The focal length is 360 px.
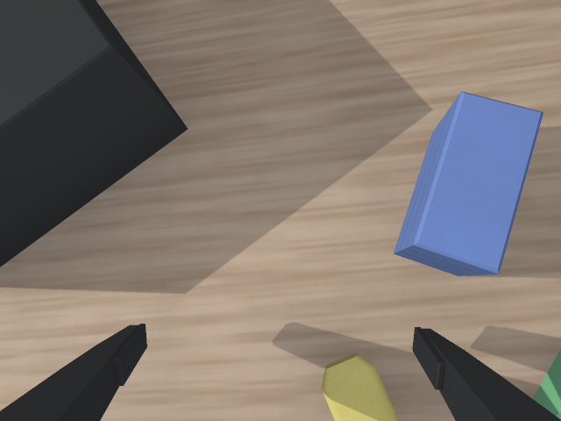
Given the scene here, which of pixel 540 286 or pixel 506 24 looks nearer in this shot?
pixel 540 286

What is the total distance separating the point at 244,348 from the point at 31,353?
0.352 ft

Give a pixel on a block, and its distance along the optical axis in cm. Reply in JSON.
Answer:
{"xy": [470, 187], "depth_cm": 12.7}

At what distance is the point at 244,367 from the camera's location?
0.165 m

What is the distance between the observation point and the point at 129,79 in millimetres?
140

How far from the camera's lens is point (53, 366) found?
6.95 inches

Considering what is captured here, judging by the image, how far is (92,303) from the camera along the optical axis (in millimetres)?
180

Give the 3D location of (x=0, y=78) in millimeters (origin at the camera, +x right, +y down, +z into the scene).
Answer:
(-98, -46, 127)

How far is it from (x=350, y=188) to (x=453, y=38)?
9.3cm

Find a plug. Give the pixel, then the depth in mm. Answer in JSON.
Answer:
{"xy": [356, 391], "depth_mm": 145}

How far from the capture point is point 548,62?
0.571 feet

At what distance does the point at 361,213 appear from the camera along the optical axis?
0.172 metres

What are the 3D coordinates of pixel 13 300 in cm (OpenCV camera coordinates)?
(-13.6, 4.6, 18.6)

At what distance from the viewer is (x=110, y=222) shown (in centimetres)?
18.7

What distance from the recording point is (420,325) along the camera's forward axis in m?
0.159

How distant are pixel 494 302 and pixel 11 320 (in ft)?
0.756

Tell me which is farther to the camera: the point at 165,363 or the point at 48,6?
the point at 165,363

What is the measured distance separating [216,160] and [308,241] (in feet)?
0.207

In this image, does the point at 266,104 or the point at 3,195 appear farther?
the point at 266,104
